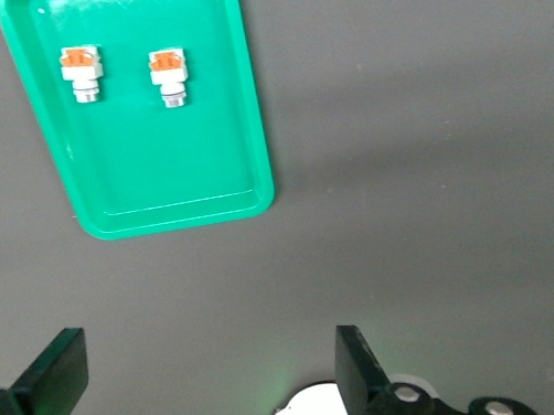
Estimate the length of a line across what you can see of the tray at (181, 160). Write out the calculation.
True size ≈ 26.3 cm
Edge pixels: (35, 111), (252, 67)
Size in the image = √((252 − 35)² + (111 − 67)²) = 221 px
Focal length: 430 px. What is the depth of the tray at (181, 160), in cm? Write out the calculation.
Distance from the camera = focal length × true size / size in the image = 430 × 26.3 / 221 = 51.2 cm
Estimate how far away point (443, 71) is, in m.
0.498
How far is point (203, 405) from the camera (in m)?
0.746
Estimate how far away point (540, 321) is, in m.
0.641
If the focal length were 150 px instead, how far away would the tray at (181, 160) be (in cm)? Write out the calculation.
Distance from the camera = focal length × true size / size in the image = 150 × 26.3 / 221 = 17.9 cm
